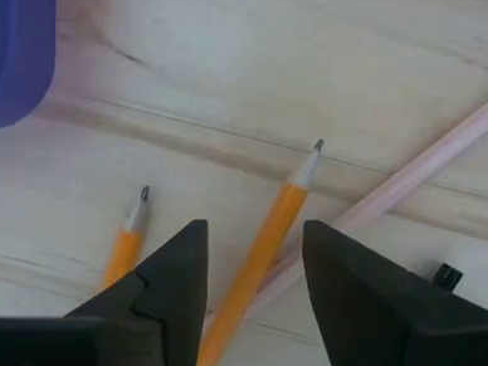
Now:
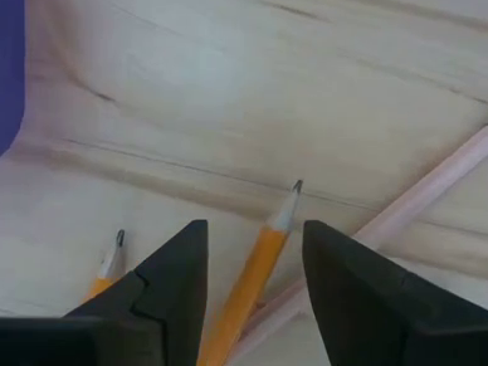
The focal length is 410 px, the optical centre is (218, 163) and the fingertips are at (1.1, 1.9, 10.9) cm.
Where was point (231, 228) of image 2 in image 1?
[252, 187]
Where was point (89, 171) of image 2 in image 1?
[114, 129]
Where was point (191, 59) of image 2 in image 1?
[216, 23]
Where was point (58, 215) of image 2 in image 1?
[83, 171]
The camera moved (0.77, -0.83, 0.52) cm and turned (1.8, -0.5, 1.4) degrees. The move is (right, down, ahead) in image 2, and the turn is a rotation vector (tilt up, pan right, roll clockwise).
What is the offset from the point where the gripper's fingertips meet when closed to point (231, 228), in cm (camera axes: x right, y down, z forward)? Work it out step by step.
In image 1: (252, 187)
Lens distortion: small
Without the rotation = (252, 187) rotated by (-1.8, 0.5, -1.4) degrees = (256, 199)
Shift in y = 199 - 228 = -29 px
Pixels from centre = 199 - 163 = 36 px
Depth = (focal length · move down - pixels from centre · move ahead) / shift = (410 · (-0.83) - 36 · 0.52) / (-29) = (-340.3 - 18.72) / (-29) = -359.02 / (-29) = 12.4 cm
Right of the camera = (x - centre x) · depth / focal length = (231 - 218) · 12.4 / 410 = 0.4 cm
Down from the camera = (y - centre y) · depth / focal length = (228 - 163) · 12.4 / 410 = 2.0 cm
Offset = (right, down, depth) - fingertips = (0.4, 2.0, 12.4) - (1.1, 1.9, 10.9) = (-0.7, 0.1, 1.5) cm
Would the fingertips close on that exact spot? maybe
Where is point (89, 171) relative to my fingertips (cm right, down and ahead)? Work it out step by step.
In image 1: (114, 129)
Lens distortion: small
Without the rotation = (114, 129) rotated by (-1.8, 0.5, -1.4) degrees = (117, 144)
Shift in x = 117 - 89 = 28 px
Pixels from centre = 117 - 218 = -101 px
Depth = (focal length · move right - pixels from centre · move ahead) / shift = (410 · 0.77 - (-101) · 0.52) / 28 = (315.7 - (-52.52)) / 28 = 368.22 / 28 = 13.2 cm
Right of the camera = (x - centre x) · depth / focal length = (89 - 218) · 13.2 / 410 = -4.2 cm
Down from the camera = (y - centre y) · depth / focal length = (171 - 163) · 13.2 / 410 = 0.3 cm
Offset = (right, down, depth) - fingertips = (-4.2, 0.3, 13.2) - (1.1, 1.9, 10.9) = (-5.3, -1.6, 2.3) cm
Would the fingertips close on that exact spot? no
